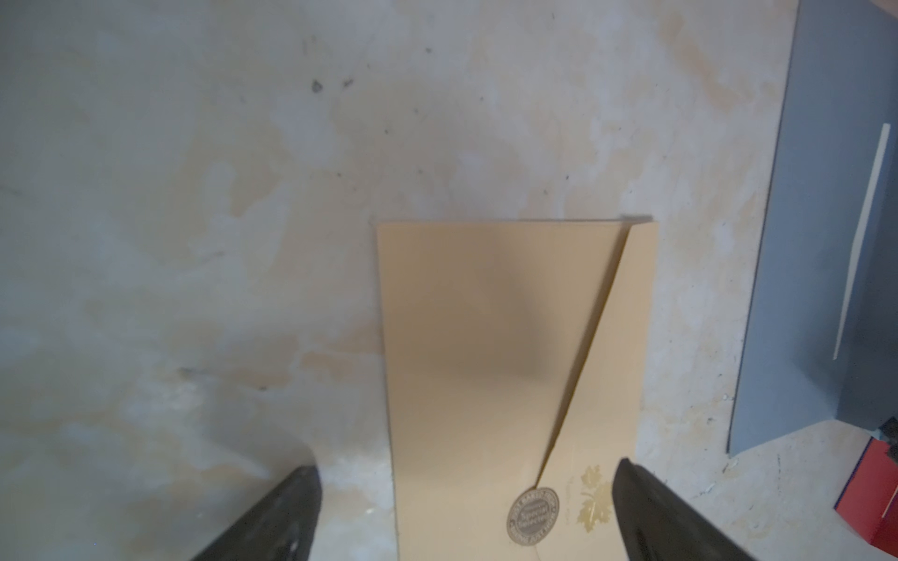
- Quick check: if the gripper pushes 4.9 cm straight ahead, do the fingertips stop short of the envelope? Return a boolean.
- false
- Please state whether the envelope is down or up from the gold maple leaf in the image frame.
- up
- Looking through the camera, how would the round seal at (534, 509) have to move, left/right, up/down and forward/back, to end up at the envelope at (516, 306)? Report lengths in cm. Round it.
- 1 cm left; 8 cm up; 2 cm back
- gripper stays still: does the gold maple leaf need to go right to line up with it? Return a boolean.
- false
